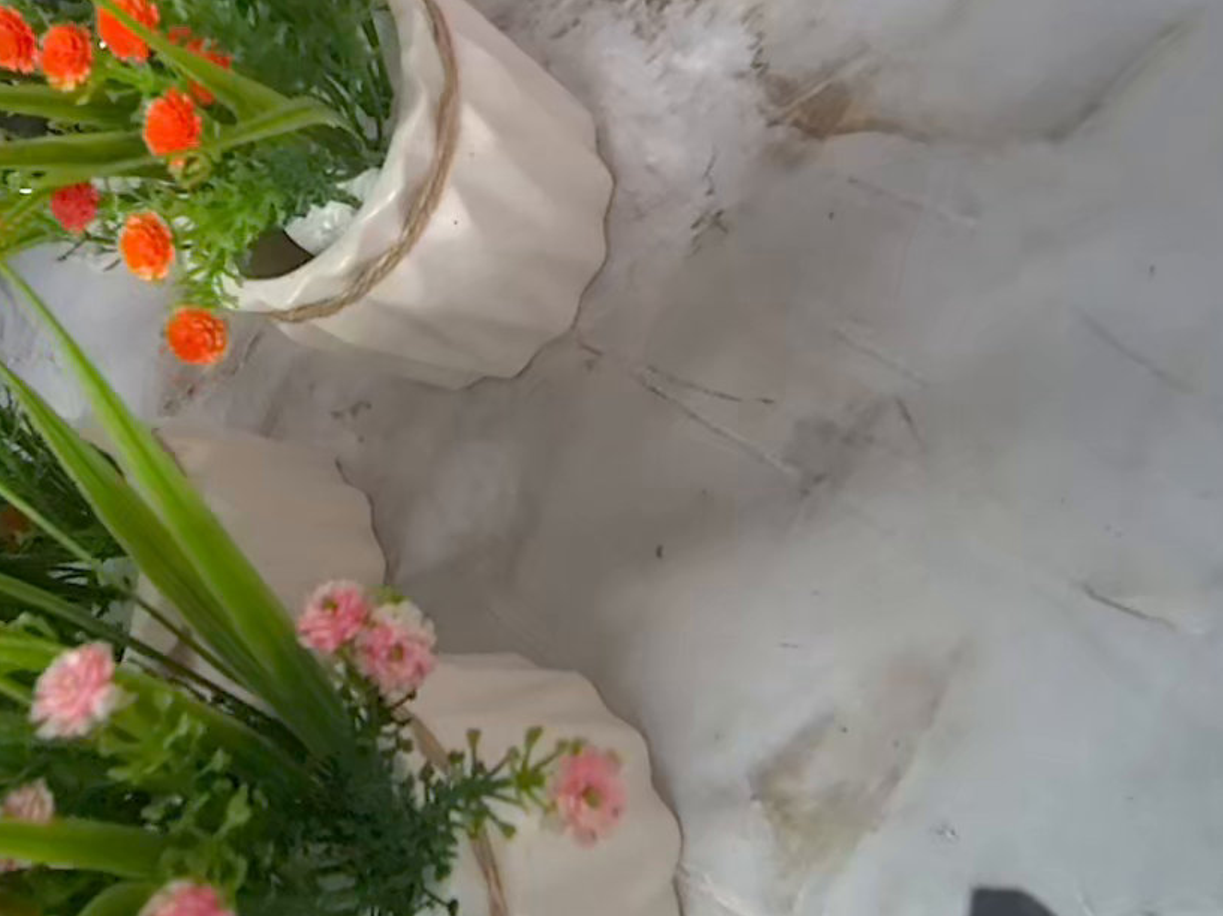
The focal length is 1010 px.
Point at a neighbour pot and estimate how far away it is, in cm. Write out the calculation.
Position in the image: (443, 283)
Endpoints: (386, 359), (514, 47)
Apparent span = √((514 − 386)² + (359 − 47)²) = 337 px
Physical span ≈ 7.8 cm
Depth = focal length × physical span ÷ apparent span = 1010 × 7.8 ÷ 337 = 23.4 cm
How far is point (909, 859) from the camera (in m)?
0.203
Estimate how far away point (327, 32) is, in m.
0.191
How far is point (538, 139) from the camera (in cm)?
24.7
